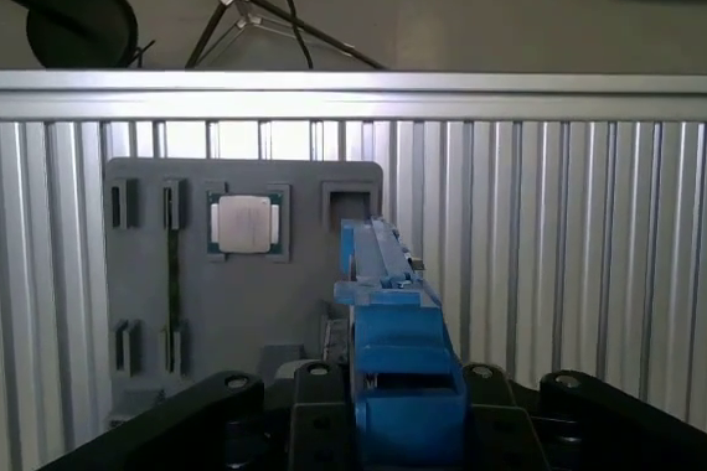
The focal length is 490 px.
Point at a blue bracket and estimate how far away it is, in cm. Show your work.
Pixel: (408, 382)
Opposite edges: (352, 350), (448, 335)
Size in the image = sqrt((448 - 352)^2 + (350 - 335)^2) = 97 px
Actual size ≈ 2.3 cm
Depth = focal length * actual size / size in the image = 490 * 2.3 / 97 = 11.6 cm
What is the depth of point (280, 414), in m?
0.110
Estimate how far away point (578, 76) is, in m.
0.403
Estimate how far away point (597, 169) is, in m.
0.407
